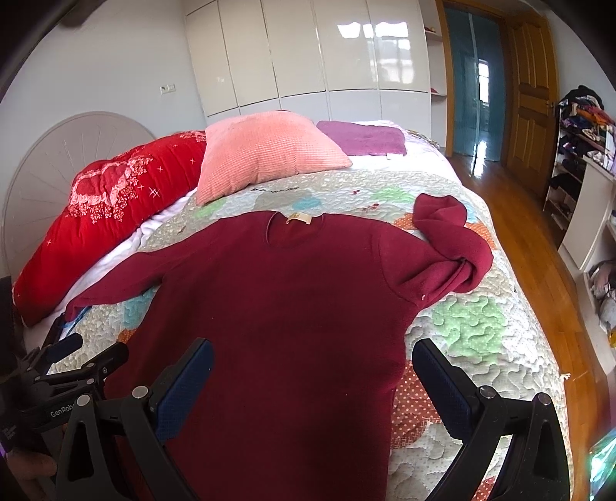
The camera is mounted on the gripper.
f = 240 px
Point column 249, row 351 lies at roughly 0.233 metres from the camera.
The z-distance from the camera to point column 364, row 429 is 0.157 metres.
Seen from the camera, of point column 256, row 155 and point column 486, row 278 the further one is point column 256, row 155.
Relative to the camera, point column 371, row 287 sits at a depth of 0.272 metres.
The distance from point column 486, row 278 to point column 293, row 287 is 0.262 metres.
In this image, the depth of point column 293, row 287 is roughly 0.295 metres.
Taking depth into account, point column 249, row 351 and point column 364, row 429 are 0.138 metres apart.
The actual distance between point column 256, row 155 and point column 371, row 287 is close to 0.439 metres.
